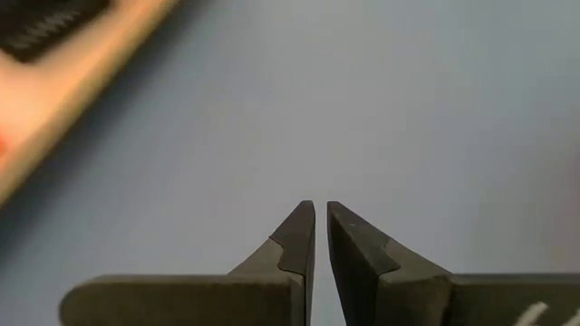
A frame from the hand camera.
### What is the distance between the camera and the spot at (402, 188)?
20.5 cm.

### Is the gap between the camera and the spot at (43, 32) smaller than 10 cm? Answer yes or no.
No.

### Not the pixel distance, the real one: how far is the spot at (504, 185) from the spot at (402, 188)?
6.8 cm.

